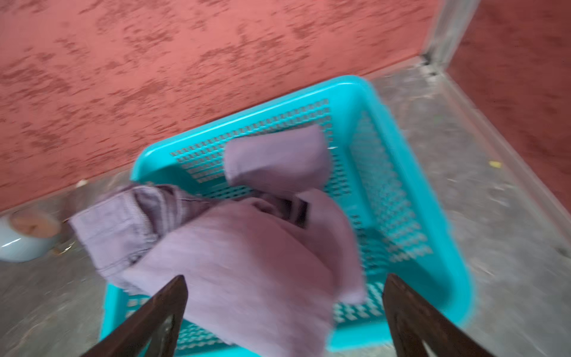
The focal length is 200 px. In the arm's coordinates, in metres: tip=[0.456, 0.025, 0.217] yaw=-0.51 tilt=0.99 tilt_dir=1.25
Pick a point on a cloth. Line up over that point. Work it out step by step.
Cloth: at (260, 285)
Going straight down, the gripper lands at: (304, 288)
Offset right in the image ≈ -0.031 m
Offset up in the image ≈ 0.002 m
Image right, in the arm's axes = (cos(yaw), sin(yaw)) = (cos(-0.51), sin(-0.51)) = (0.873, -0.488)
Image up, in the arm's axes = (-sin(yaw), cos(yaw)) = (0.488, 0.873)
Move = offset right × image right + offset up × image up = -0.031 × (0.873, -0.488) + 0.002 × (0.488, 0.873) = (-0.026, 0.017) m
Target = tip + move = (0.456, 0.025) + (-0.026, 0.017) = (0.430, 0.042) m
Length of the move = √((-0.026)² + 0.017²) = 0.031 m
Already lined up (within 0.02 m)? 0.031 ≥ 0.02, so no
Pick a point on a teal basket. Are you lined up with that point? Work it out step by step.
Teal basket: at (377, 185)
Going straight down, the gripper lands at: (304, 288)
Offset right in the image ≈ 0.084 m
Offset up in the image ≈ 0.106 m
Image right, in the arm's axes = (cos(yaw), sin(yaw)) = (cos(-0.51), sin(-0.51)) = (0.873, -0.488)
Image up, in the arm's axes = (-sin(yaw), cos(yaw)) = (0.488, 0.873)
Move = offset right × image right + offset up × image up = 0.084 × (0.873, -0.488) + 0.106 × (0.488, 0.873) = (0.125, 0.052) m
Target = tip + move = (0.456, 0.025) + (0.125, 0.052) = (0.581, 0.077) m
Length of the move = √(0.125² + 0.052²) = 0.135 m
Lined up (within 0.02 m)? 0.135 ≥ 0.02, so no
